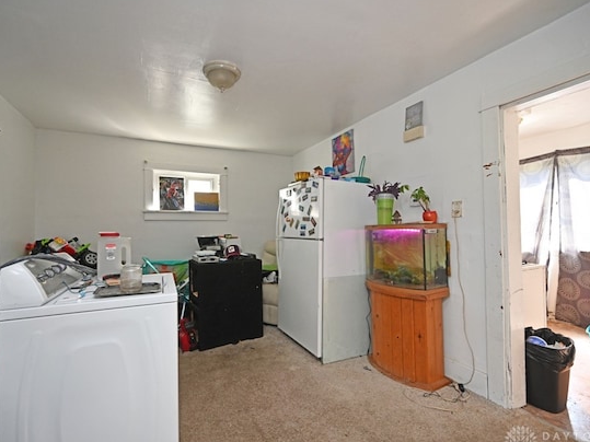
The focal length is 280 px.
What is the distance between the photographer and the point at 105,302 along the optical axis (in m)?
1.03

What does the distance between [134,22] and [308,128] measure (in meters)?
2.07

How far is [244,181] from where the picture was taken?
13.5 feet

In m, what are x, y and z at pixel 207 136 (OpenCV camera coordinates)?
(-1.10, -1.05, 3.39)

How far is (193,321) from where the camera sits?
9.41 feet

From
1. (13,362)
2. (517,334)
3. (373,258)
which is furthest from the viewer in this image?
(373,258)

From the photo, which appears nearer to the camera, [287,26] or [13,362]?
[13,362]

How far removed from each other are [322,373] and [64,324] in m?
1.88

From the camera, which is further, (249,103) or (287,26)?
(249,103)

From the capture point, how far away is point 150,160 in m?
3.49

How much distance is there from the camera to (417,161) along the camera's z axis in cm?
246

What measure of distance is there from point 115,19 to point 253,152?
109 inches

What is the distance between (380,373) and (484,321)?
0.87 metres

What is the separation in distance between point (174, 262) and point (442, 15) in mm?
3330

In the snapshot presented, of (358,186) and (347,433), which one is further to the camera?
(358,186)

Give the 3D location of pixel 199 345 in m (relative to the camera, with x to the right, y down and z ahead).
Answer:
(-0.93, 1.20, 2.64)

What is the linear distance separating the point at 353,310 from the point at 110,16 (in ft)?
8.92

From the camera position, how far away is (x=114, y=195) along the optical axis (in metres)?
3.29

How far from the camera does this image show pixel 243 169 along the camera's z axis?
13.5 ft

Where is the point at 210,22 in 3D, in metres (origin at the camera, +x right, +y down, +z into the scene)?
(-0.47, -1.10, 1.51)

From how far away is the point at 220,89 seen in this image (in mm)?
2129

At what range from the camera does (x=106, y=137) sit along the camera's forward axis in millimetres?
3274

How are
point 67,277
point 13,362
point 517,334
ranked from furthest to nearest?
point 517,334 > point 67,277 > point 13,362
